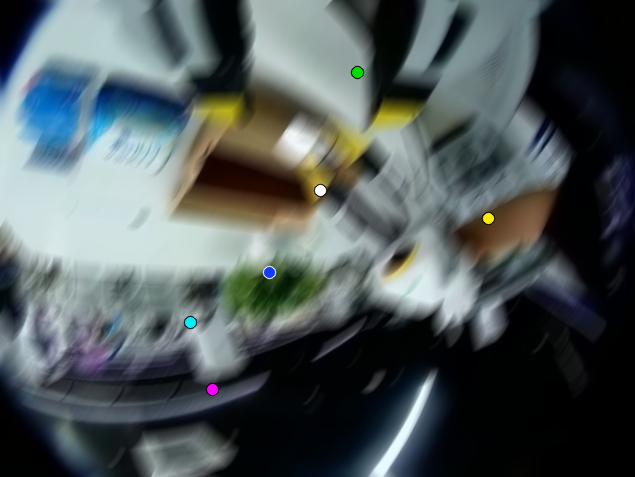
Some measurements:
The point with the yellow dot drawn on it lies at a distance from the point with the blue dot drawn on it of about 58 cm.
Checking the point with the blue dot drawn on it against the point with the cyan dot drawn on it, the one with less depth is the point with the blue dot drawn on it.
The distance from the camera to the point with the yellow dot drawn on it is 17 cm.
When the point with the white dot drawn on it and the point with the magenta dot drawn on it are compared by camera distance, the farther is the point with the magenta dot drawn on it.
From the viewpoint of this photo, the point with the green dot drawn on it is 27 cm away.
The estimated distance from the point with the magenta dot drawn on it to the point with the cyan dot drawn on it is 179 cm.
